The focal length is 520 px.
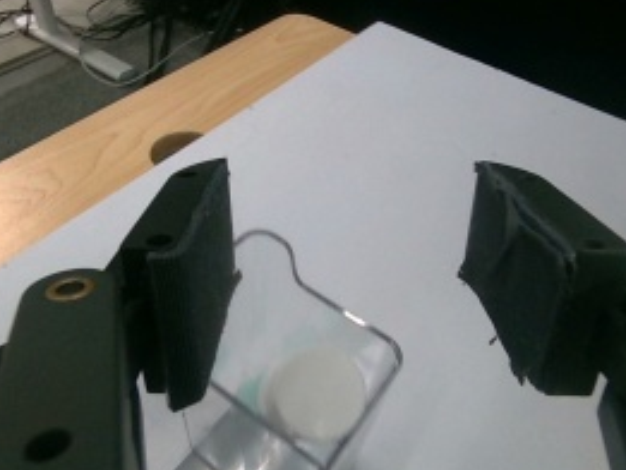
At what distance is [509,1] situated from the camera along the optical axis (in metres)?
0.984

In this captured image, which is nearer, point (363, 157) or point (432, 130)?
point (363, 157)

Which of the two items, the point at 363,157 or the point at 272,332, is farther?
the point at 363,157

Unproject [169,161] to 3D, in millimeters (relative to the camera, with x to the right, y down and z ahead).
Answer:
(-93, -47, 338)

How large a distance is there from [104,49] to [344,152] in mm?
1462

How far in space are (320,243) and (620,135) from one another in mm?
281

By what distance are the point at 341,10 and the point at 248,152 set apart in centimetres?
101.1

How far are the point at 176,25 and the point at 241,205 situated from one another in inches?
62.55

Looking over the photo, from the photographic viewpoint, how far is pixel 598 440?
0.235 metres

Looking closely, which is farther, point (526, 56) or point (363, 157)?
point (526, 56)

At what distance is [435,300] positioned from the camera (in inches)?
11.10

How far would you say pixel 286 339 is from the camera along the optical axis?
194 millimetres

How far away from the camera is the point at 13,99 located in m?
1.382

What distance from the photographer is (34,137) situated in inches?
50.53

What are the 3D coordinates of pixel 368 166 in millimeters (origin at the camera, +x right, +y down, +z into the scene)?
(37, -46, 355)

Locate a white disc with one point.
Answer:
(317, 392)

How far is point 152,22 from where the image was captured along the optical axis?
168.4cm

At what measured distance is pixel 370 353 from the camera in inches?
6.63
